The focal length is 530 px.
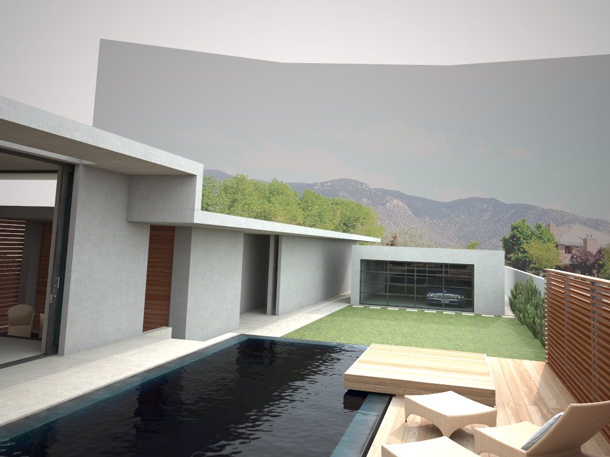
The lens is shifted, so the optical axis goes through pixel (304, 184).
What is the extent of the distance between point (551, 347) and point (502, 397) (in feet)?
8.58

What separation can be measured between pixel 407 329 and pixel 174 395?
1181 centimetres

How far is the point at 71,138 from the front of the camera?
6.85 metres

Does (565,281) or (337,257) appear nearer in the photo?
(565,281)

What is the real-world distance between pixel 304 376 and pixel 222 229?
23.7ft

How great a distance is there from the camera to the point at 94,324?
31.4ft

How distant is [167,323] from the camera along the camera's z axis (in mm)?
13223

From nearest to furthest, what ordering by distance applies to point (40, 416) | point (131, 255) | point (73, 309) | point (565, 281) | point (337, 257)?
1. point (40, 416)
2. point (565, 281)
3. point (73, 309)
4. point (131, 255)
5. point (337, 257)

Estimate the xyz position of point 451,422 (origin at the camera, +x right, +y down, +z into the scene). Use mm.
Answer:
(1541, 2514, 5546)

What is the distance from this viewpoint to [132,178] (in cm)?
1053

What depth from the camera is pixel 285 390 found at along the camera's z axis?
7344 millimetres

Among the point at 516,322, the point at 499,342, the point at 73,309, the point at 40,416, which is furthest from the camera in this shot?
the point at 516,322

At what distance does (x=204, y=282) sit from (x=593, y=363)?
9.51 metres

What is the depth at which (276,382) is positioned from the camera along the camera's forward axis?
7693mm

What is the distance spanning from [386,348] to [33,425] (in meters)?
5.72

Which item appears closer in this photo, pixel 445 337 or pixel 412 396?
pixel 412 396

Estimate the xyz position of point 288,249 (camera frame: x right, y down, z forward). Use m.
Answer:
(-0.64, 2.52, 20.52)

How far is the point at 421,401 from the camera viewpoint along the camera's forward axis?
6060 millimetres

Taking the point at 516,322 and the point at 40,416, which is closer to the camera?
the point at 40,416

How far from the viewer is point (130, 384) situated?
7.31 meters

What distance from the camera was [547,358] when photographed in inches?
382

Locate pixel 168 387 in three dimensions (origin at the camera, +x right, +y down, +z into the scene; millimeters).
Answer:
(-1888, 2802, 7269)

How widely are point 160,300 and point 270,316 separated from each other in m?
6.60
